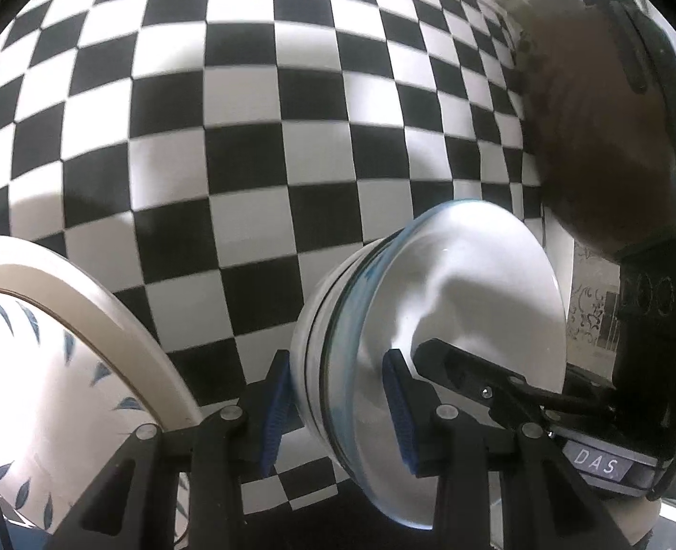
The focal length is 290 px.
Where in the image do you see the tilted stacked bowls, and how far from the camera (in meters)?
[478, 298], 0.143 meters

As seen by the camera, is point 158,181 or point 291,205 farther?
point 291,205

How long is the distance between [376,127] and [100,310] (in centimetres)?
18.5

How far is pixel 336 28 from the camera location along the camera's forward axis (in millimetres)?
152

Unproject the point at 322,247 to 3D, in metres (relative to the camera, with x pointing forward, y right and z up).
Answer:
(0.170, -0.009, 0.016)

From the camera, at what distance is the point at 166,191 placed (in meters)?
0.13

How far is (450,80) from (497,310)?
0.20 meters

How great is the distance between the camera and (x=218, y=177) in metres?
0.14

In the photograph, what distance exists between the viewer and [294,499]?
0.616 ft

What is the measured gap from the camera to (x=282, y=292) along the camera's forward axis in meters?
0.16

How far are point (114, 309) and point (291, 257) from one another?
98 mm

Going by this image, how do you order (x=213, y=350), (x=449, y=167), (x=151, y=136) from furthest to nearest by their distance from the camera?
(x=449, y=167), (x=213, y=350), (x=151, y=136)

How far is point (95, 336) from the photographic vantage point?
8.3 cm

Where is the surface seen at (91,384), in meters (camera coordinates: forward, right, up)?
(0.094, -0.115, -0.050)

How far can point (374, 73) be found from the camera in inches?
6.69

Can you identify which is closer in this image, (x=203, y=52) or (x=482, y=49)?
(x=203, y=52)

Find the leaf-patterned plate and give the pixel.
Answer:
(51, 376)

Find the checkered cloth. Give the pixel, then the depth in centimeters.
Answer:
[241,124], 13.9 centimeters

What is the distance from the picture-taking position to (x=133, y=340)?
0.299ft

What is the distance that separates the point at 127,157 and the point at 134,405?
122 millimetres
